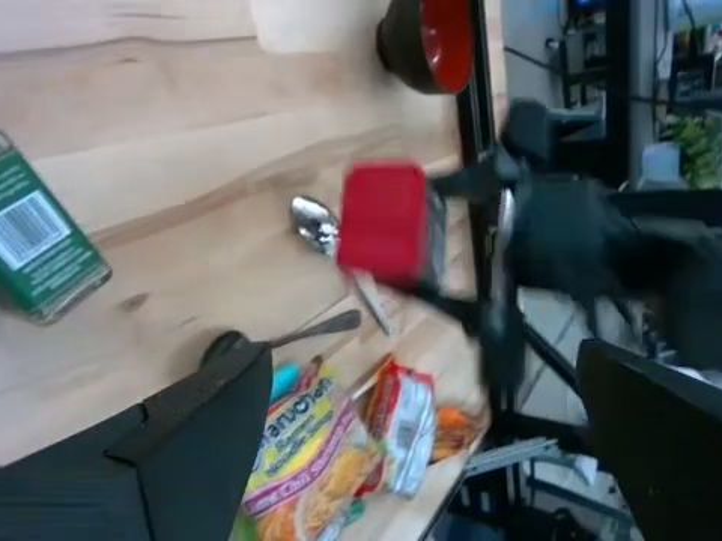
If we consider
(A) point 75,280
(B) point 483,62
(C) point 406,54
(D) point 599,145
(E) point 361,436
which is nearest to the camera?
(A) point 75,280

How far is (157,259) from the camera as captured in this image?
31.4 cm

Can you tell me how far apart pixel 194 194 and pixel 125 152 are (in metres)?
0.051

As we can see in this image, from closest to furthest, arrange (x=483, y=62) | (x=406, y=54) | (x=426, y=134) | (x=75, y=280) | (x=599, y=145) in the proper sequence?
(x=75, y=280), (x=406, y=54), (x=426, y=134), (x=483, y=62), (x=599, y=145)

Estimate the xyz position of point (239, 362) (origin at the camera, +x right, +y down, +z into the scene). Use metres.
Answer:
(-0.023, 0.018, 0.094)

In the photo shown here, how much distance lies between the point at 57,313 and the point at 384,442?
1.061 ft

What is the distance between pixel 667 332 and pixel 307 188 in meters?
0.288

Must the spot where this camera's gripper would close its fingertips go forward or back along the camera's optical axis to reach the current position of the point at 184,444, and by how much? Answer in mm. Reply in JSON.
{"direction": "back", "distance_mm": 39}

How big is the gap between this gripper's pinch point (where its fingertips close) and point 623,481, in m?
0.044

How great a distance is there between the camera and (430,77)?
446mm

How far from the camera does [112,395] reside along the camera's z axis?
0.969 feet

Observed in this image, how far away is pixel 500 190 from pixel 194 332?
228mm

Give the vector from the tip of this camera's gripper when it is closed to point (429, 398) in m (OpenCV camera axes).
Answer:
(0.059, 0.118, 0.412)

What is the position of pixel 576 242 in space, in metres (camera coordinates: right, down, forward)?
(0.117, -0.015, 0.259)

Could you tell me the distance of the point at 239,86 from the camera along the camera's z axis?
1.166 ft

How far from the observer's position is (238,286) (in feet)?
1.203

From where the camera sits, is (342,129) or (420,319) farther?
(420,319)

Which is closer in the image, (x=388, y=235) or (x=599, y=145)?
(x=388, y=235)

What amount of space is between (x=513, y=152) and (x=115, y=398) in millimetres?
289

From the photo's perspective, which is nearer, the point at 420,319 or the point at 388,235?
the point at 388,235

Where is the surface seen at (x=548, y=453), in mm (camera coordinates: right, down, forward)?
(293, 286, 744)

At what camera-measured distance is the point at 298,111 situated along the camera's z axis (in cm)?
40.4

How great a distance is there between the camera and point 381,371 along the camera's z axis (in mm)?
506

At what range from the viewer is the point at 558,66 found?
3.556 meters

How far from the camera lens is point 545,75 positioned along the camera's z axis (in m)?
3.416

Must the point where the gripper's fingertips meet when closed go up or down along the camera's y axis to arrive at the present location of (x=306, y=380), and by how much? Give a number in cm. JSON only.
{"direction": "down", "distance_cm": 6.9}

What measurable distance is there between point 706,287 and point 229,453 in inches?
9.02
